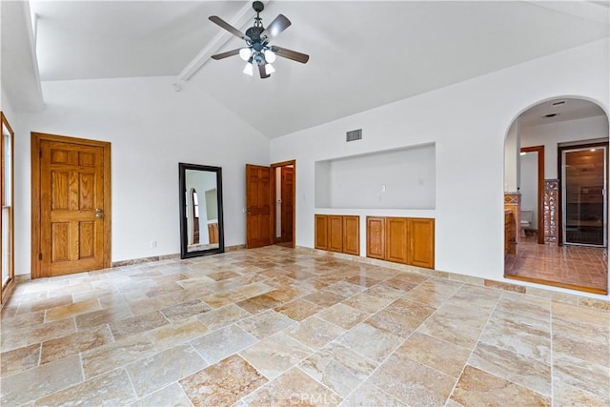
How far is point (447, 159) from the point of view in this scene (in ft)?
12.6

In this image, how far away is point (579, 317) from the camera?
2.55 metres

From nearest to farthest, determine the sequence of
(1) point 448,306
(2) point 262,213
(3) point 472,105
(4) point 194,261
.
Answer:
(1) point 448,306
(3) point 472,105
(4) point 194,261
(2) point 262,213

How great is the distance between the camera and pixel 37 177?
12.8 ft

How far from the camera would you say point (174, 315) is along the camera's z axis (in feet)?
8.63

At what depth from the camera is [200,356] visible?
1921 mm

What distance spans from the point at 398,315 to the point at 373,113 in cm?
349

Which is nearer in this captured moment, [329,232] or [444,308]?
[444,308]

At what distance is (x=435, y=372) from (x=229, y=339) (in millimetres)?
1543

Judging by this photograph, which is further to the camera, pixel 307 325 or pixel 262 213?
pixel 262 213

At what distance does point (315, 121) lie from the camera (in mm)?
5629

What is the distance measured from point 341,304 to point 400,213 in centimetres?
221

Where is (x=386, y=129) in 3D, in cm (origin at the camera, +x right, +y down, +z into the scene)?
(142, -129, 458)

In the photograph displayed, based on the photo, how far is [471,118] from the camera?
11.8ft

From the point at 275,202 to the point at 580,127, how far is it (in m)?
7.12

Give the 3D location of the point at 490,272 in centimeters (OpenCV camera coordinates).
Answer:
(244, 90, 346)

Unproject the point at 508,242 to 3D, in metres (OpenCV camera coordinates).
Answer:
(3.98, 0.77, 5.15)

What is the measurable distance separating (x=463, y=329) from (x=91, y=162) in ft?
18.5

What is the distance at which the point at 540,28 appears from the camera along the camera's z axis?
2.75 metres

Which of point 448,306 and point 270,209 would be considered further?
point 270,209

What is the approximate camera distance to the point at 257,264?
4738 millimetres

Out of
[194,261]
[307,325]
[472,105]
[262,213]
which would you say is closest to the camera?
[307,325]

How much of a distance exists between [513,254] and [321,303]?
4.17m
